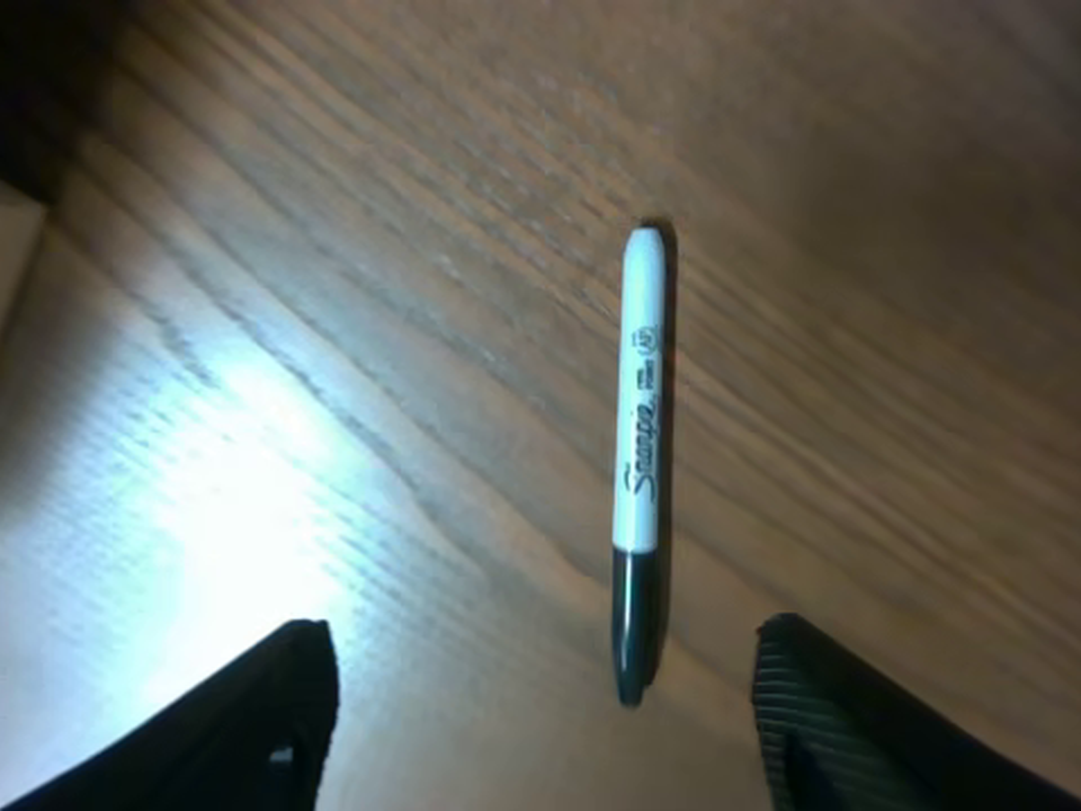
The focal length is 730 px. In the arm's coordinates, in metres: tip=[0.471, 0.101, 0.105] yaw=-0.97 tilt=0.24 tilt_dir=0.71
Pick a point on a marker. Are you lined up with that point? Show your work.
Marker: at (642, 280)
Going straight down, the gripper lands at: (551, 448)
Error right in the picture ≈ 0.024 m
Error up in the picture ≈ 0.048 m
Picture right, in the arm's axes = (cos(yaw), sin(yaw)) = (cos(-0.97), sin(-0.97)) = (0.565, -0.825)
Picture up, in the arm's axes = (-sin(yaw), cos(yaw)) = (0.825, 0.565)
Move = error right × picture right + error up × picture up = 0.024 × (0.565, -0.825) + 0.048 × (0.825, 0.565) = (0.053, 0.007) m
Target = tip + move = (0.471, 0.101) + (0.053, 0.007) = (0.524, 0.108) m
Length of the move = √(0.053² + 0.007²) = 0.053 m
Lined up (within 0.02 m)? 0.053 ≥ 0.02, so no
